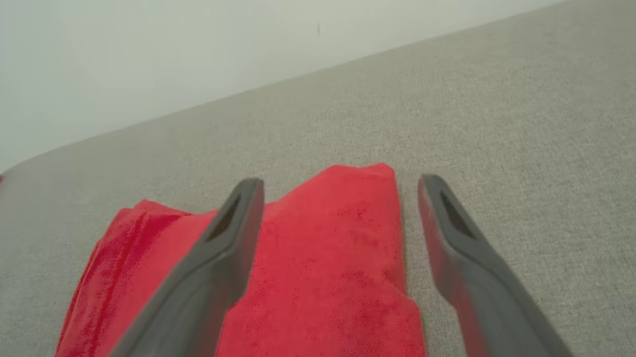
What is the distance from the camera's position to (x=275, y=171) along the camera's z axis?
33.2cm

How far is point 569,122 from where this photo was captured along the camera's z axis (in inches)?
9.82

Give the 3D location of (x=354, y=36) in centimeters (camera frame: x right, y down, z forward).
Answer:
(6.0, -23.6, 63.1)

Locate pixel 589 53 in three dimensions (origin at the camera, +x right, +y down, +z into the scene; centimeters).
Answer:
(22.9, -10.7, 30.0)

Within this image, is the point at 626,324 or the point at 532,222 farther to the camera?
the point at 532,222

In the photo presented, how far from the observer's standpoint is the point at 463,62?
363 mm

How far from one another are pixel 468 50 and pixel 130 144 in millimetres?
416

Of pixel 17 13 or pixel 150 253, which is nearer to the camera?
pixel 150 253

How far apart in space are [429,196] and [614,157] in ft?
0.63

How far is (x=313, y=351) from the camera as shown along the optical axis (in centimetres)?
17.9

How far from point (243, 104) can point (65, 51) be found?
458mm

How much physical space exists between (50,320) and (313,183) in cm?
23.3

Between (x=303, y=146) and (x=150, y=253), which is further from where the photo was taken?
(x=303, y=146)

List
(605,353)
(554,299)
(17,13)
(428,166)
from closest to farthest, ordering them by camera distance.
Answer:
(605,353), (554,299), (428,166), (17,13)

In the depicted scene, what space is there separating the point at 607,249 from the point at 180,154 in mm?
382

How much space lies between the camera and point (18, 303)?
333 millimetres

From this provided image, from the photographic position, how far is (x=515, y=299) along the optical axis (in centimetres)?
6.9

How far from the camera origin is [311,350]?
7.07 inches

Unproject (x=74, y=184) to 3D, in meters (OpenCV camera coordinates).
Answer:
(-0.280, 0.006, 0.464)

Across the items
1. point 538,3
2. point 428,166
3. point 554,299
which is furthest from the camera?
point 538,3

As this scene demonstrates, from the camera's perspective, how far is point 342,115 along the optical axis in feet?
1.19

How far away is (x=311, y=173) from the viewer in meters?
0.31

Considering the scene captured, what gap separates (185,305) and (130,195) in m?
0.35
